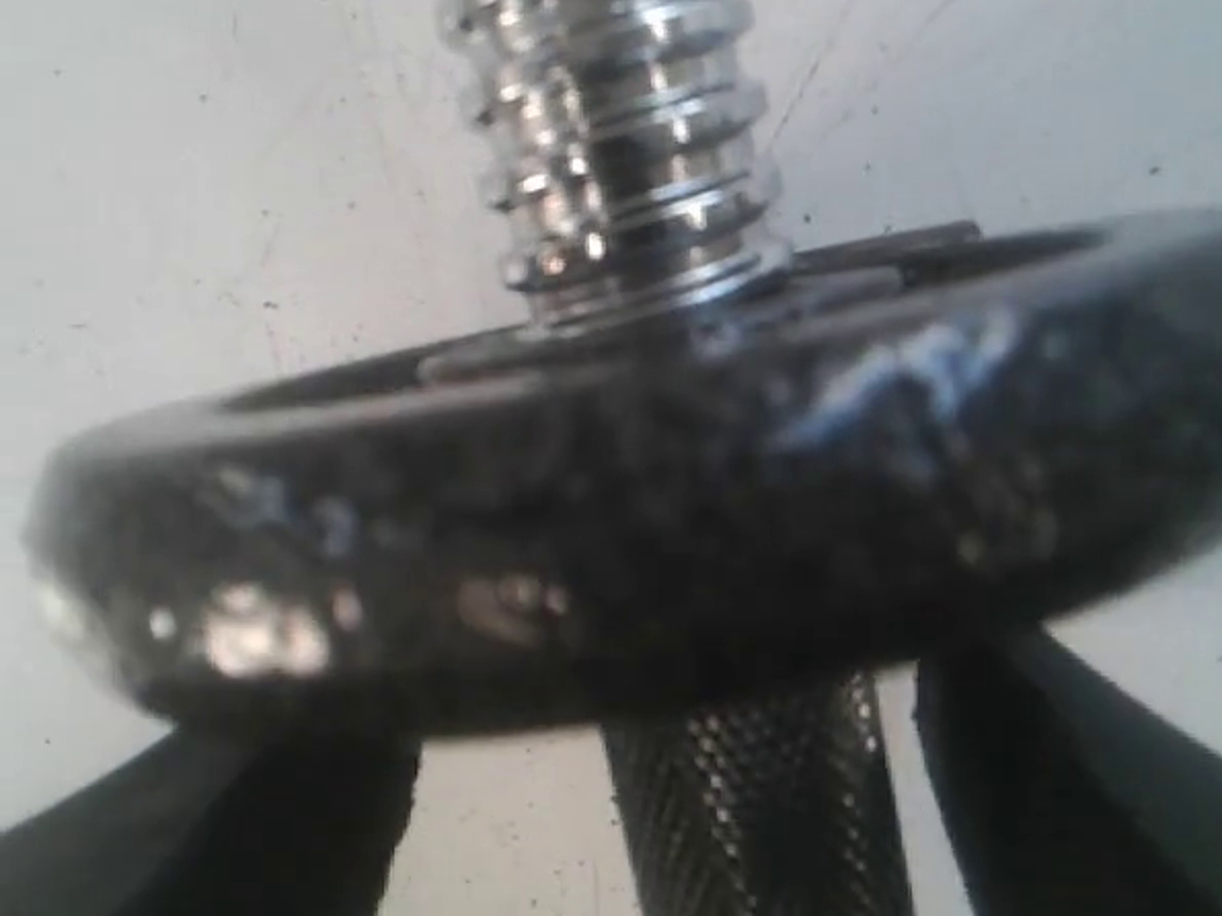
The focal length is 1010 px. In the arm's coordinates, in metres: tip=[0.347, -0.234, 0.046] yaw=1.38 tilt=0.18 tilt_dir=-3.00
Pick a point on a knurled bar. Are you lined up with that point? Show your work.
Knurled bar: at (758, 804)
Spot straight below the gripper: (667, 647)
Gap right in the picture ~ 0.010 m
Gap up in the picture ~ 0.002 m
Picture right, in the arm's axes = (cos(yaw), sin(yaw)) = (cos(1.38), sin(1.38)) = (0.190, 0.982)
Picture up, in the arm's axes = (-sin(yaw), cos(yaw)) = (-0.982, 0.190)
Move = gap right * picture right + gap up * picture up = 0.010 * (0.190, 0.982) + 0.002 * (-0.982, 0.190) = (0.000, 0.010) m
Target = tip + move = (0.347, -0.234) + (0.000, 0.010) = (0.347, -0.224) m
Distance to move = sqrt(0.000**2 + 0.010**2) = 0.010 m
Lined up (within 0.02 m)? 0.010 < 0.02, so yes
